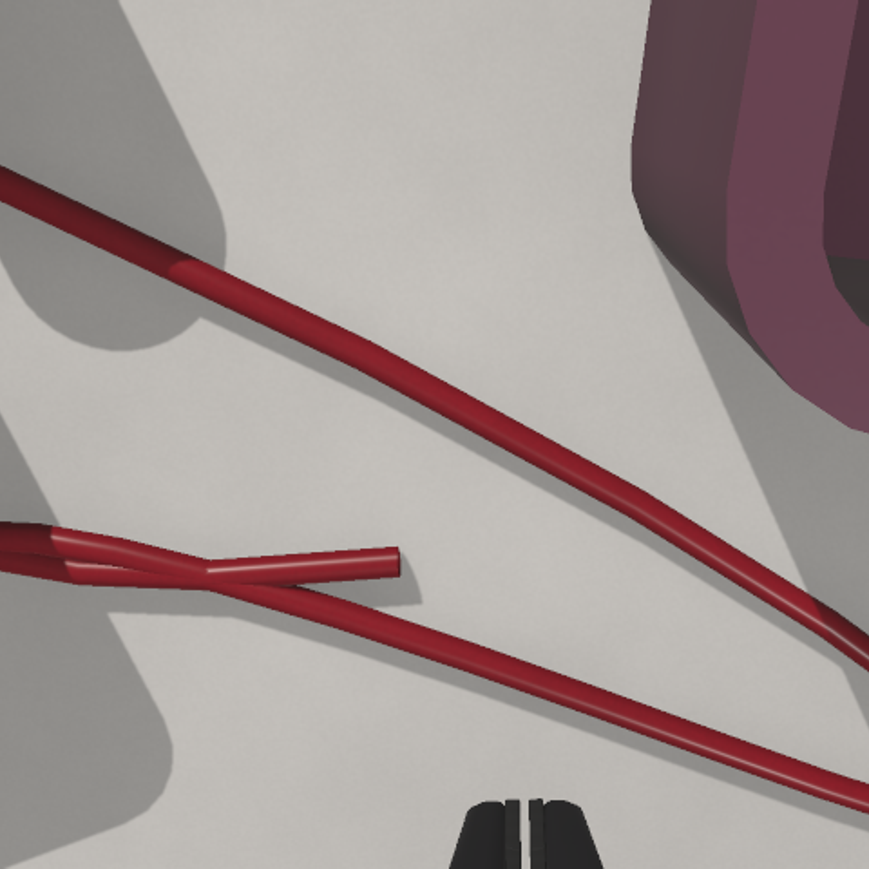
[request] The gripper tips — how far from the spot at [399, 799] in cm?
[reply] 7.1
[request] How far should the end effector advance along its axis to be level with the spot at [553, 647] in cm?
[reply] 5.8
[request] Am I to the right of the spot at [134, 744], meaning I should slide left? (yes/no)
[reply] yes
